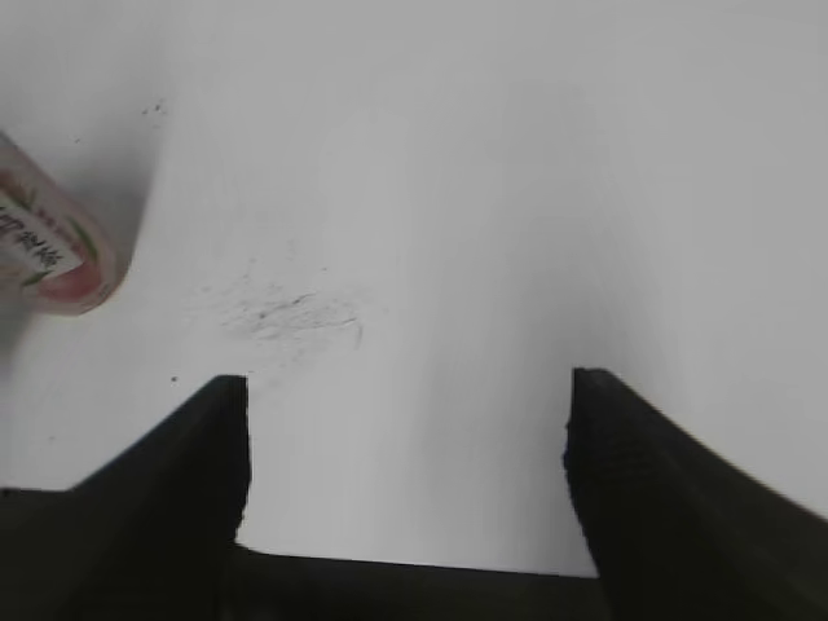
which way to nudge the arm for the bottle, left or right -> left
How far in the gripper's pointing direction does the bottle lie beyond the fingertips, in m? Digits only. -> 0.223
